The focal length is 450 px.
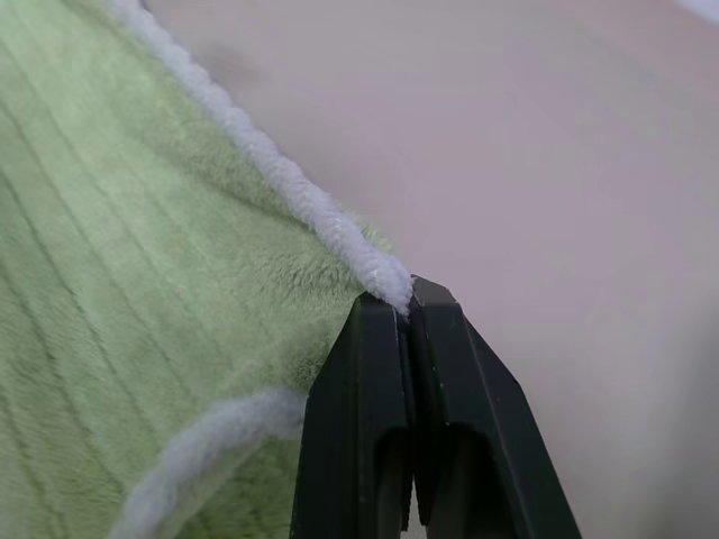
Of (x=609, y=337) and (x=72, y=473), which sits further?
(x=609, y=337)

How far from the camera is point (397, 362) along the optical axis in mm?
66

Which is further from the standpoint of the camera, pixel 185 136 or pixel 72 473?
pixel 185 136

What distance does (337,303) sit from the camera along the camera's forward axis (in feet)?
0.317

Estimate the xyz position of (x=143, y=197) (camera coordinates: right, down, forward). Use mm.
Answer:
(-62, -21, 130)

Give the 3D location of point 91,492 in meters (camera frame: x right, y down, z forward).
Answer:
(-0.054, 0.046, 0.090)

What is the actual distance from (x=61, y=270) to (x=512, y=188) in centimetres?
19.1

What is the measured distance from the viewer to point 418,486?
0.067 metres

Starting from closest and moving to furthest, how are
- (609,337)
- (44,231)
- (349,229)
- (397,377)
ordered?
(397,377) < (349,229) < (44,231) < (609,337)

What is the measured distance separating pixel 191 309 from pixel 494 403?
78 millimetres

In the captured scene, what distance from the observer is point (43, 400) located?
0.100m

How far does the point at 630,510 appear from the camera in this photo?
0.451 feet

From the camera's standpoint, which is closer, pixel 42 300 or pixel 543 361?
pixel 42 300

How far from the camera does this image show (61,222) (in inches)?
5.09

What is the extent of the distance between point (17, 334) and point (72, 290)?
1.6 cm

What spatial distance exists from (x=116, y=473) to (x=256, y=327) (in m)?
0.042

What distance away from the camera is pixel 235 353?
0.102 meters

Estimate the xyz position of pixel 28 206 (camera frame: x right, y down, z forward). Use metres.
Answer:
(-0.098, -0.019, 0.133)

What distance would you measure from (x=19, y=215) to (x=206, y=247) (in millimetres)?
63

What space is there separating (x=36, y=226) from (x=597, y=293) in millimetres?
207

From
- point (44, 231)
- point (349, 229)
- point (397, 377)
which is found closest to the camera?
point (397, 377)

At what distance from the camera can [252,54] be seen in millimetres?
242

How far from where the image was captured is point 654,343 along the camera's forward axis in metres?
0.179
